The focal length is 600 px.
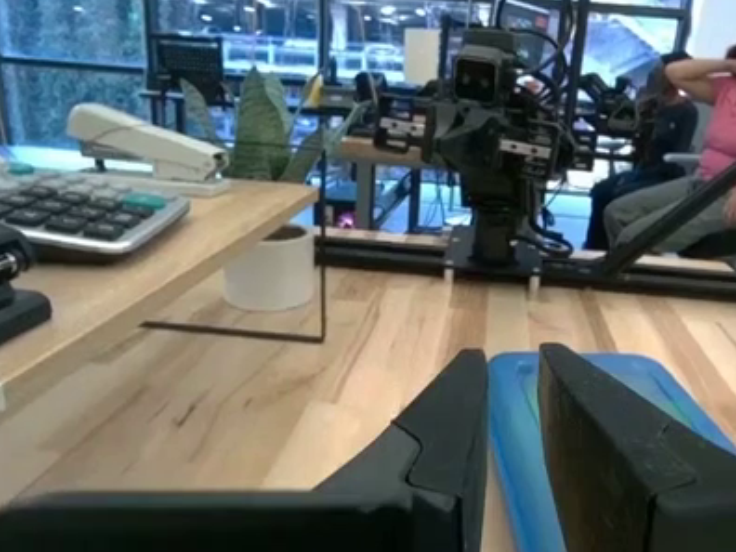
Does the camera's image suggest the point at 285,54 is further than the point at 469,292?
Yes

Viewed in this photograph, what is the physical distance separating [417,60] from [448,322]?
270.2 centimetres

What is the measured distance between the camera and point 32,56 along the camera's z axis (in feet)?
13.041

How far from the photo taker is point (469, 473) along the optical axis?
0.065 m

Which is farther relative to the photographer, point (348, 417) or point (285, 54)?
point (285, 54)

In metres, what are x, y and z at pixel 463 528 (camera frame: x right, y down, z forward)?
(0.010, 0.026, 0.061)

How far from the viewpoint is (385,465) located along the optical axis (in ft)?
0.211

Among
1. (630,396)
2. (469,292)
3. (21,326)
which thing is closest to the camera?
(630,396)

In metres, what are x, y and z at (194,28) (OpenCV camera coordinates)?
(-1.043, -1.510, 3.829)

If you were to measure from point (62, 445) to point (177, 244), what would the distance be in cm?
17.3

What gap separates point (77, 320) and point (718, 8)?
13.280ft

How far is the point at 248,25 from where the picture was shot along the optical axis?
12.377ft

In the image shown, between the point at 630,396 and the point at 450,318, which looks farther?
the point at 450,318

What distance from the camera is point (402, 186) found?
2750mm

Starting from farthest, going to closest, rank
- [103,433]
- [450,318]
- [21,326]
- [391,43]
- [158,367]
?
[391,43]
[450,318]
[158,367]
[103,433]
[21,326]

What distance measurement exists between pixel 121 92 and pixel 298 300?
378.7 cm

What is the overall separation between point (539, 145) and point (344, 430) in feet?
1.044

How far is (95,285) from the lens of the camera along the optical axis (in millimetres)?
285

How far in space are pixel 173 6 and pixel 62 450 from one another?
3.932 meters

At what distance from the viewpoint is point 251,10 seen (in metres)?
3.745

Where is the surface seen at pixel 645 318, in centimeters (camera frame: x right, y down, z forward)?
(31.2, 4.9, 64.1)

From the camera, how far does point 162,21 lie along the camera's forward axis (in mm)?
3836

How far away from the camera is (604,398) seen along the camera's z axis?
0.078 meters
